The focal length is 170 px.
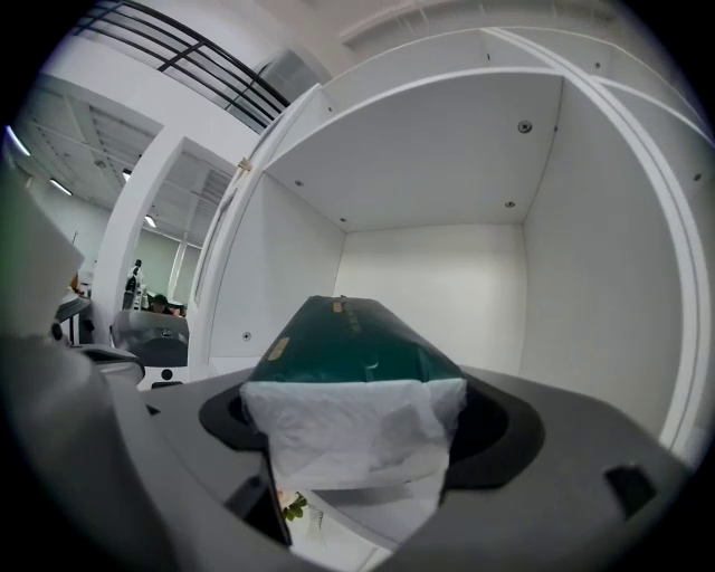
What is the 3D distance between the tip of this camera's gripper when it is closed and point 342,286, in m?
0.295

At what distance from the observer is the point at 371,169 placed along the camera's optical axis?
205 millimetres

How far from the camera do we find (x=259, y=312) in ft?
0.828

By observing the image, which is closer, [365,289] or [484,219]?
[484,219]

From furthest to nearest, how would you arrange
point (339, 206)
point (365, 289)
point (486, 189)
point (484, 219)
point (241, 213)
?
point (365, 289) > point (339, 206) > point (484, 219) > point (241, 213) > point (486, 189)

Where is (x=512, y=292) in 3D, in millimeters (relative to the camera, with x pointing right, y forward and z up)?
(239, 216, -11)

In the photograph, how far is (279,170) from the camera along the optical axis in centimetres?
22.5

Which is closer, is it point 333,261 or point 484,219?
point 484,219

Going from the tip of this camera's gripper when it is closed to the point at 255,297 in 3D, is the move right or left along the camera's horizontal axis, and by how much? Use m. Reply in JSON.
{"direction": "left", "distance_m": 0.164}

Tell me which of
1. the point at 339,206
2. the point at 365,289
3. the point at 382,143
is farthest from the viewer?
the point at 365,289

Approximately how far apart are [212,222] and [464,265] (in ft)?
1.960

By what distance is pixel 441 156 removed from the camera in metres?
0.159

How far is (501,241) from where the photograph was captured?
23.6 cm

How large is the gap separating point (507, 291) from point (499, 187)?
157 millimetres

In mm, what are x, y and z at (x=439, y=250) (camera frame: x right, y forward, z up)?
(145, 294, 64)

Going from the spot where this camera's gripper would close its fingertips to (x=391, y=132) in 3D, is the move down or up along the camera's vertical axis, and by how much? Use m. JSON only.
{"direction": "up", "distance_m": 0.218}

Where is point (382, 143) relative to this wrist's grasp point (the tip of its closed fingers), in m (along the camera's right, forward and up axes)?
(0.031, 0.055, 0.217)

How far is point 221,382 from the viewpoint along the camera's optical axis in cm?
6.6

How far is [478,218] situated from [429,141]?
0.548ft

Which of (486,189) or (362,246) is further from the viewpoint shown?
(362,246)

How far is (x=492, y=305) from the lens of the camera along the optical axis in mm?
229

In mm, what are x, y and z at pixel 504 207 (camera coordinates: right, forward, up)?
(218, 198, 119)

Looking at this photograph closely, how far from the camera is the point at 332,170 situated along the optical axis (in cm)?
21.7

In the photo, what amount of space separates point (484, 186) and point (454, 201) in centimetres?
5.3

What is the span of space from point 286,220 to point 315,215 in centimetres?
7.4

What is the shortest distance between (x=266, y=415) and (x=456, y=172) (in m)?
0.281

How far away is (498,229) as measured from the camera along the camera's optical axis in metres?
0.240
